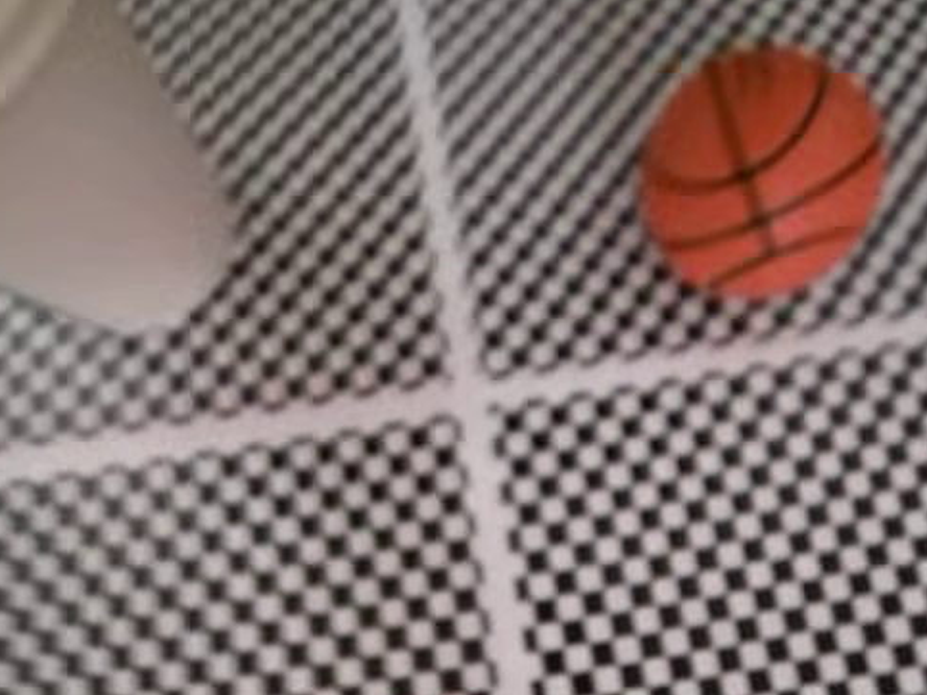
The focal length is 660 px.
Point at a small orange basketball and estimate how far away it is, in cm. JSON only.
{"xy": [764, 169], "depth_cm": 14.3}
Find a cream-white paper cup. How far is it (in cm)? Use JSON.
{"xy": [60, 164], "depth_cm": 12.3}
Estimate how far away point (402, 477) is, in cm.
17.9
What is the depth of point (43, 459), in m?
0.173
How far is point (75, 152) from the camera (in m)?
0.125
